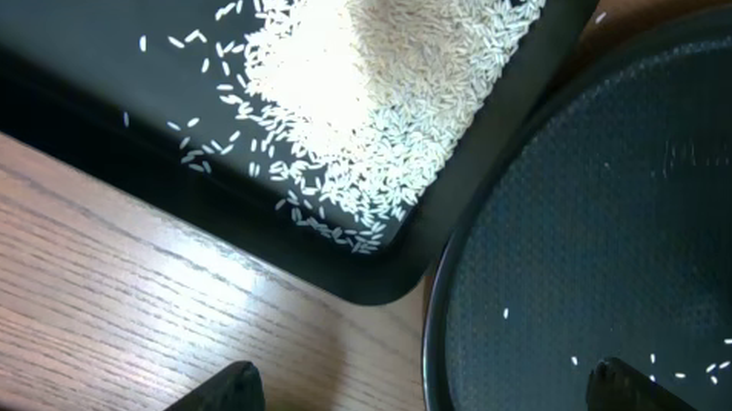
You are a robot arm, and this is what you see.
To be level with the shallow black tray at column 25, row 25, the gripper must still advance 6in.
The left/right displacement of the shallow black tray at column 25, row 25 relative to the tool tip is 7in to the left.
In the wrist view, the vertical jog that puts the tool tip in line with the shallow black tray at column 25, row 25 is 2in up.
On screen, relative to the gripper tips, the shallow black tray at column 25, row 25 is higher.
